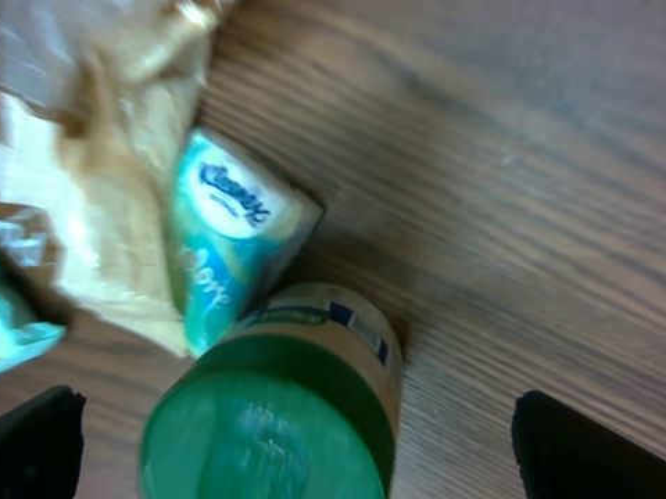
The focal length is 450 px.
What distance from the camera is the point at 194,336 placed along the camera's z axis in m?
0.166

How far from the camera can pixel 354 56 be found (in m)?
0.167

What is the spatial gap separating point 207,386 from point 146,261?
60mm

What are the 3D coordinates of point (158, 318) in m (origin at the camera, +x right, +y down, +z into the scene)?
(-0.065, 0.026, 0.164)

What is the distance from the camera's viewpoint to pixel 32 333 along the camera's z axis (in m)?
0.194

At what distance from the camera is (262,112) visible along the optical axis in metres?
0.177

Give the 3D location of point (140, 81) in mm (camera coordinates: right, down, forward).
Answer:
(-67, -59, 152)

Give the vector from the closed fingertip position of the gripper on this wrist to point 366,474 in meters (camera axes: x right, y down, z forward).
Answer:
(0.013, 0.017, 0.008)

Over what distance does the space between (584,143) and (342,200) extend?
8.7 centimetres

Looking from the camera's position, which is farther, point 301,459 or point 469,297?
point 469,297

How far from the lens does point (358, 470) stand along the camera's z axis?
4.05 inches

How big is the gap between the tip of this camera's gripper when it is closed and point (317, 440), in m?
0.013

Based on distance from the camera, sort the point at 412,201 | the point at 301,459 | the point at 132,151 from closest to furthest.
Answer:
the point at 301,459
the point at 132,151
the point at 412,201

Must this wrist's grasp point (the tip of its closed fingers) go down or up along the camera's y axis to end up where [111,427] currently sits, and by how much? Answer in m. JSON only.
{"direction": "down", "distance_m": 0.056}

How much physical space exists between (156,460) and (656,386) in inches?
6.81

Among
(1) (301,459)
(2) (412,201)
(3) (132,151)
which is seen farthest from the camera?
(2) (412,201)

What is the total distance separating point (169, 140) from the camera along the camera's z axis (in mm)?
161

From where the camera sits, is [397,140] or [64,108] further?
[397,140]

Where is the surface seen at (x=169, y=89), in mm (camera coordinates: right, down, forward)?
(-61, -60, 163)

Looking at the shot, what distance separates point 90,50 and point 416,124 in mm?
110

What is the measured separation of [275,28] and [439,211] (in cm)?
9.4

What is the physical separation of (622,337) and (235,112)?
169 millimetres

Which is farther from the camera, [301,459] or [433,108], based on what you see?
[433,108]

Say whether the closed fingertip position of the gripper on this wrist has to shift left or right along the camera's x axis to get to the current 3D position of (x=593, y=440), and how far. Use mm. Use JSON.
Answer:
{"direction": "right", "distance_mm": 48}

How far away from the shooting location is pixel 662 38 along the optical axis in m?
0.149

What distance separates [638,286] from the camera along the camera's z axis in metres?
0.164

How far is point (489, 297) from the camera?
0.572 feet
